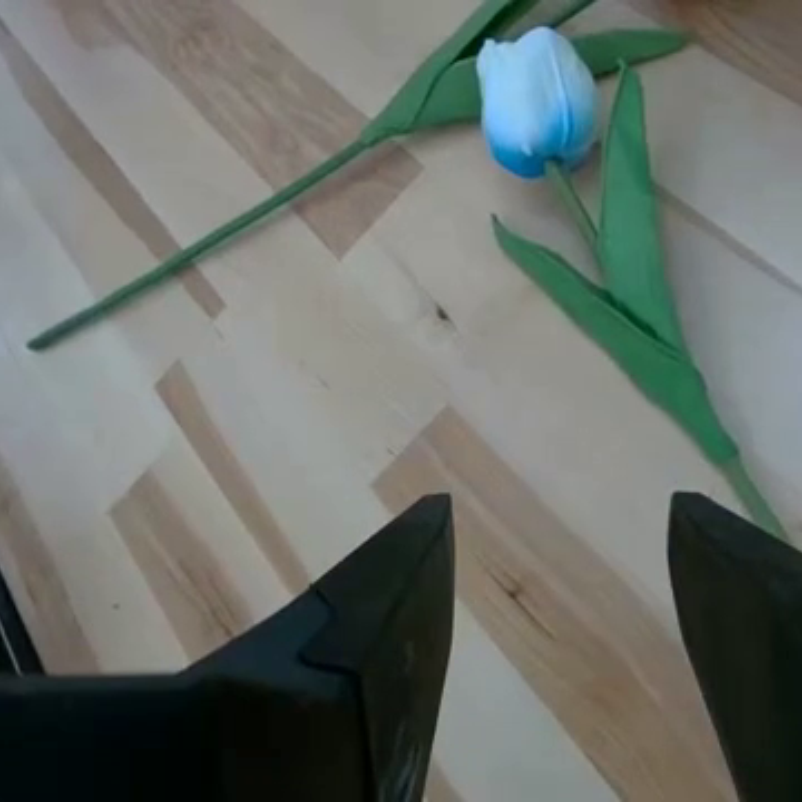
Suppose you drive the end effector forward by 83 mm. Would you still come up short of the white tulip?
yes
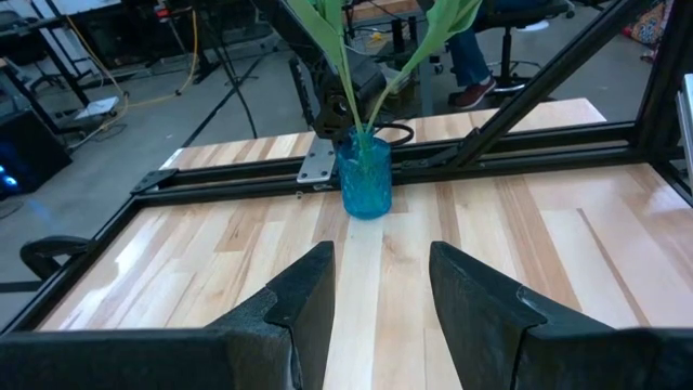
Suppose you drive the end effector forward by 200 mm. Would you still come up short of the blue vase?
yes
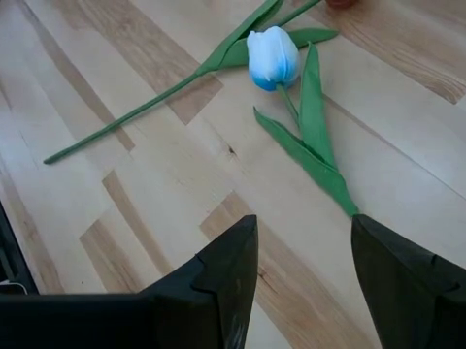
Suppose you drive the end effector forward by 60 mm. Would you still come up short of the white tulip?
yes
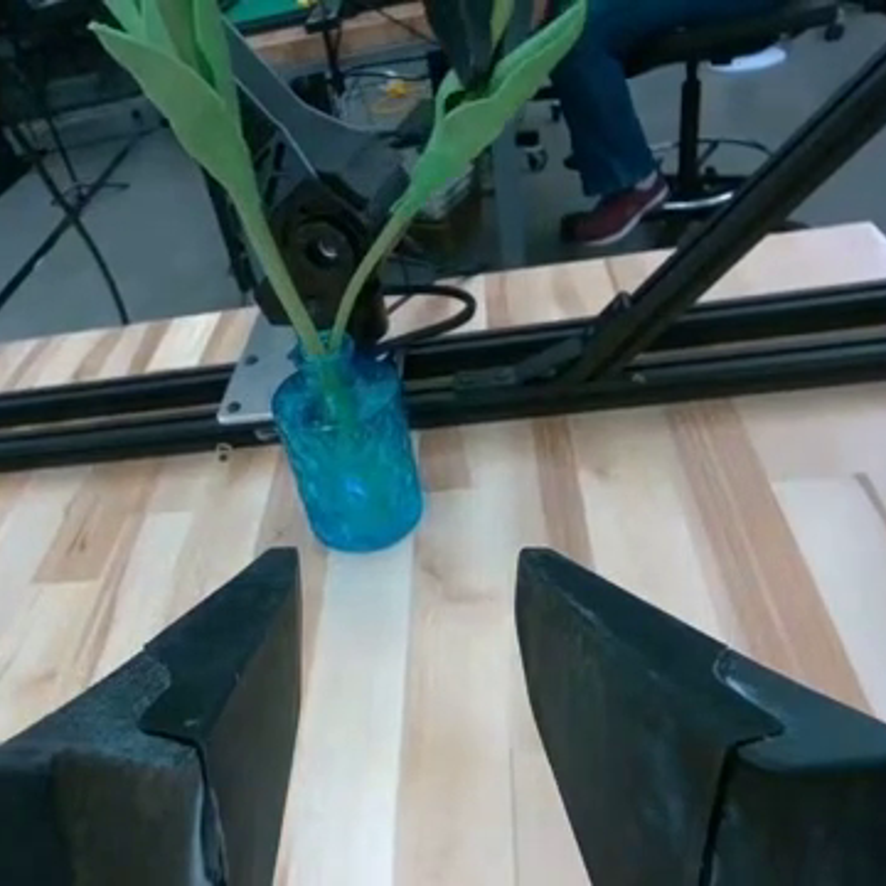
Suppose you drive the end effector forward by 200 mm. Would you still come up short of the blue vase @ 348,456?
yes
